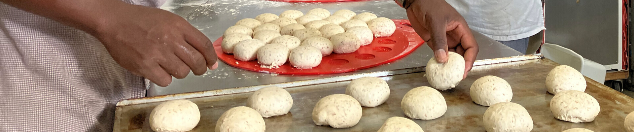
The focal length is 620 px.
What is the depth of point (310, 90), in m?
1.017
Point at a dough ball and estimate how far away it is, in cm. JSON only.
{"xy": [337, 111], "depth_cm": 87.9}
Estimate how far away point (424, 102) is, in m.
0.900
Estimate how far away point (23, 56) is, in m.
0.913
